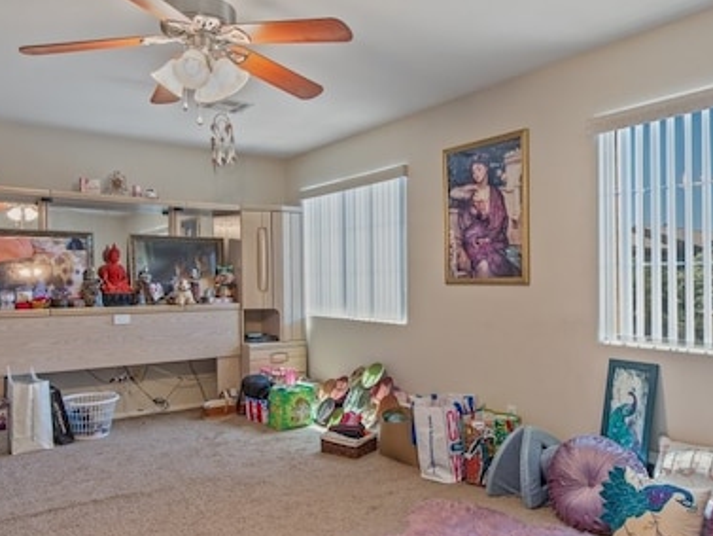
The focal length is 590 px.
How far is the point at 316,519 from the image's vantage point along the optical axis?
2.80 meters

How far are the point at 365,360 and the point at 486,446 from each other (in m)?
1.76

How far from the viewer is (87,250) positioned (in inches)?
190

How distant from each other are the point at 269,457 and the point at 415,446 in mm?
971

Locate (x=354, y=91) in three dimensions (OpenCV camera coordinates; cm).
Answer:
(-2, -117, 401)

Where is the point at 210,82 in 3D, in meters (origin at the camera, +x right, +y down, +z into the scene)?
(-0.63, -0.80, 2.56)

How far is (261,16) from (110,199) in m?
2.49

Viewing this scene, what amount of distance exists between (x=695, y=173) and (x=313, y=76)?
7.19ft

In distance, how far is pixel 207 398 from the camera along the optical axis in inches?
214

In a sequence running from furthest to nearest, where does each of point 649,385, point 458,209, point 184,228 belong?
point 184,228 > point 458,209 > point 649,385

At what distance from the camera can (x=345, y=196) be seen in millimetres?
5295

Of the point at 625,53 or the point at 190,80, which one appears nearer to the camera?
the point at 190,80

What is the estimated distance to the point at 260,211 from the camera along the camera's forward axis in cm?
547

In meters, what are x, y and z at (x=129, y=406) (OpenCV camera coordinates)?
(-2.00, 1.22, 5.02)

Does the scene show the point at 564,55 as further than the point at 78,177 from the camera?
No

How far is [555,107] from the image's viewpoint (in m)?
3.57

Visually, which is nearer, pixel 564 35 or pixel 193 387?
pixel 564 35

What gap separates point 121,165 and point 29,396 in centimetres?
211

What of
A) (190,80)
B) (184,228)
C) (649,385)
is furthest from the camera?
(184,228)

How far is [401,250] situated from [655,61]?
2153 mm

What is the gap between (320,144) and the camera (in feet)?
18.1

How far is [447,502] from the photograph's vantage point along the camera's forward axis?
2.98m

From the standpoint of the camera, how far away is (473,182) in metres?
4.06
